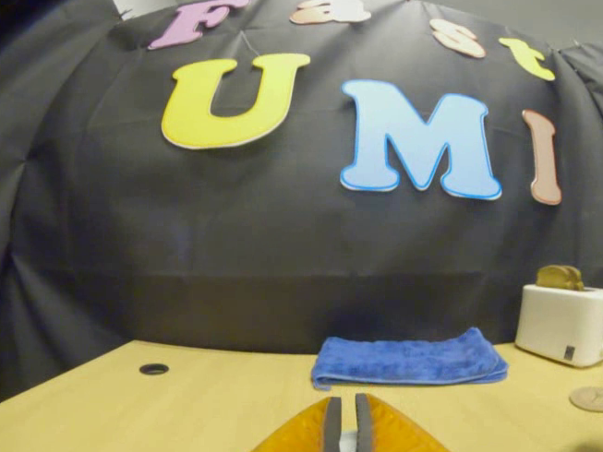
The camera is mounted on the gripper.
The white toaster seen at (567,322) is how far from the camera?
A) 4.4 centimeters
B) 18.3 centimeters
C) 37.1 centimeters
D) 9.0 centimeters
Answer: C
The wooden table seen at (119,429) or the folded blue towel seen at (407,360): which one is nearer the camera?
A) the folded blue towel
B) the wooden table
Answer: B
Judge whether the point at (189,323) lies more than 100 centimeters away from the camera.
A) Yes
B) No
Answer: B
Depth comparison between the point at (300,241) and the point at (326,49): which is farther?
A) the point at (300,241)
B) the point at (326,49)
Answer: B
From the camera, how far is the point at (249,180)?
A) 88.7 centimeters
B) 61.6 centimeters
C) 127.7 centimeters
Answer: B
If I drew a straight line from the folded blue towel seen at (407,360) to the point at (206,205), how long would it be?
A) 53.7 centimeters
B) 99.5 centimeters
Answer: A
